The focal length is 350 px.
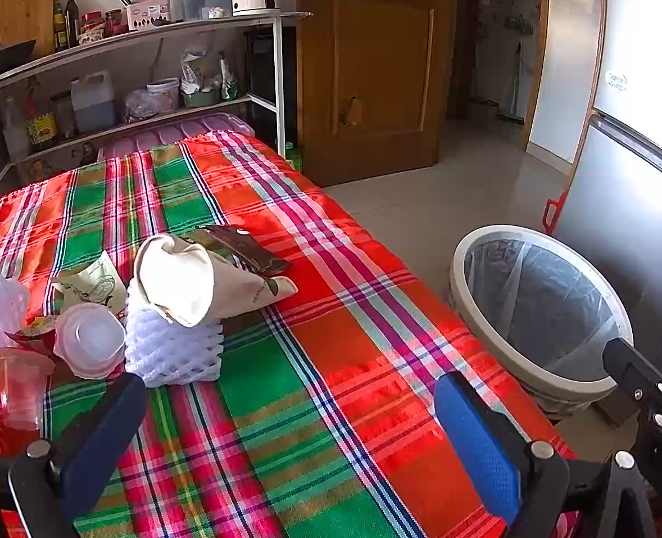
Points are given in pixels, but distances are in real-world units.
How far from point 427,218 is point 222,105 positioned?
2.929 feet

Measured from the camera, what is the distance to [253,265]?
0.24m

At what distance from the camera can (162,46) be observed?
1.02 m

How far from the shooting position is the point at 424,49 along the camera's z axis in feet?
4.10

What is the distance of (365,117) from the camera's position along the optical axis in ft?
4.34

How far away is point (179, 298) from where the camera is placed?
0.487ft

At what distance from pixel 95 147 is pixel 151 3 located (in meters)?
0.57

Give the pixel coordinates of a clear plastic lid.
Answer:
[90, 340]

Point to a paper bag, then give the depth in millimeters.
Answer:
(205,281), 145 millimeters

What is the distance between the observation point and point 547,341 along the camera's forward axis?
422mm

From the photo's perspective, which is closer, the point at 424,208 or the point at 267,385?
the point at 267,385

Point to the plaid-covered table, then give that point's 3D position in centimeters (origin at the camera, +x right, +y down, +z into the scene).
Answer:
(351, 450), at (1.2, 8.7, 15.0)

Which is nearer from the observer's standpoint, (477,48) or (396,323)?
(396,323)

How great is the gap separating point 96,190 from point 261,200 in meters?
0.21

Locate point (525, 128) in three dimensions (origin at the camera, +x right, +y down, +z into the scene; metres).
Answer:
(1.478, -1.035, 2.141)

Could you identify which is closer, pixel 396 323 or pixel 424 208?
pixel 396 323

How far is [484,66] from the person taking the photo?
101.76 inches

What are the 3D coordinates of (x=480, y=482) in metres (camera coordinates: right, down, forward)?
(0.041, 0.055, 0.073)

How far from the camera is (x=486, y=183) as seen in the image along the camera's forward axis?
1.65 m

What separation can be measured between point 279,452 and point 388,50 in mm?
1439

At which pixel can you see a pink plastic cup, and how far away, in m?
[22,383], 0.128 m
